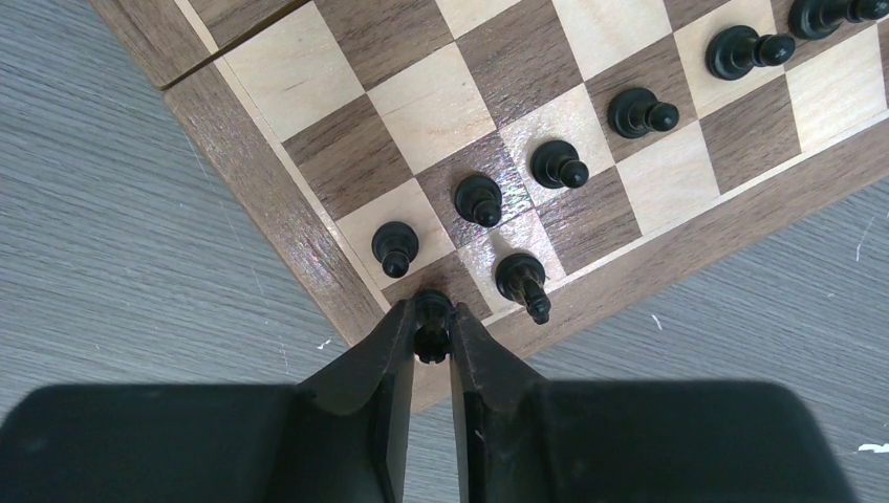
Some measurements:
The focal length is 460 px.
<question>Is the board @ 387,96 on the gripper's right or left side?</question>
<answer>left</answer>
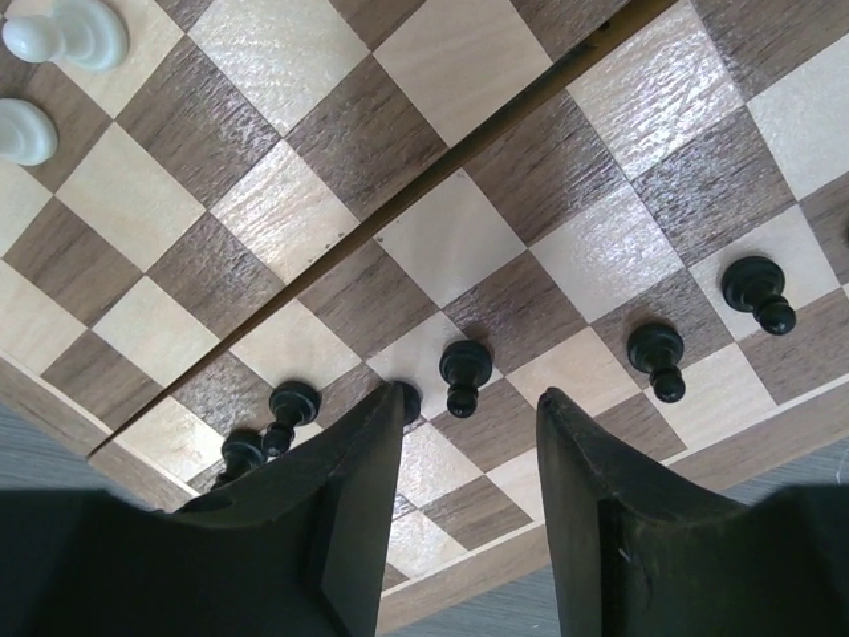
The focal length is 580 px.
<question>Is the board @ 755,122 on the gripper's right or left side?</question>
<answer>right</answer>
